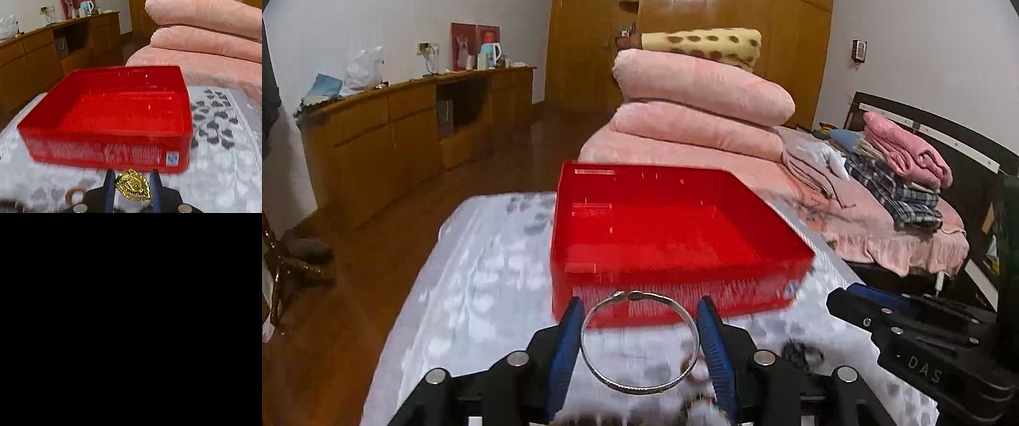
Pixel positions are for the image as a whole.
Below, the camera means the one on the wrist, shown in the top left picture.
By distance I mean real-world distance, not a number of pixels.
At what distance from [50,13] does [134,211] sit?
8.342 feet

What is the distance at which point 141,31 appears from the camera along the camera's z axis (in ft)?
12.594

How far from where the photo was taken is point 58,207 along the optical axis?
18.6 cm

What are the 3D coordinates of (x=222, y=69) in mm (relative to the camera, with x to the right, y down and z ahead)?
(382, -169, 695)

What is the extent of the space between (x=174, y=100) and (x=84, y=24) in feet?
6.998

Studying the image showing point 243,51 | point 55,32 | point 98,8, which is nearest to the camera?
point 243,51

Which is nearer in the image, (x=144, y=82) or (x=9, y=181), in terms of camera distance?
(x=9, y=181)

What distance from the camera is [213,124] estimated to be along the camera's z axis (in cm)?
29.4

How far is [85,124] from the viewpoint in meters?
0.336

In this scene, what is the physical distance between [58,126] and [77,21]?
6.367 feet

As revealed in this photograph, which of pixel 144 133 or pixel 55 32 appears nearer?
pixel 144 133

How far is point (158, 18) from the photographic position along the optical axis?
2.884ft

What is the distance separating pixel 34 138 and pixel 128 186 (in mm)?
176

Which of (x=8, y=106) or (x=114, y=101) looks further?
(x=8, y=106)

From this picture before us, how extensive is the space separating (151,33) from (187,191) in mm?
3968

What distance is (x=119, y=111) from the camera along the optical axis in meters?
0.363

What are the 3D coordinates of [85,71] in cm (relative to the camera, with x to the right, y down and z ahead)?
(-10.5, -8.2, 40.9)

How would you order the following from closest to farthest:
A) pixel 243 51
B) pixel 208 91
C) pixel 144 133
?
pixel 144 133
pixel 208 91
pixel 243 51

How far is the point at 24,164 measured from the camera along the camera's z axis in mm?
256

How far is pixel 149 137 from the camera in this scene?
0.191 metres

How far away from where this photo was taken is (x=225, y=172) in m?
0.206

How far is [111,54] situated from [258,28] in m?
2.146

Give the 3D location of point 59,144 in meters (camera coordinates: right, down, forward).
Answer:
(-0.095, 0.048, 0.222)
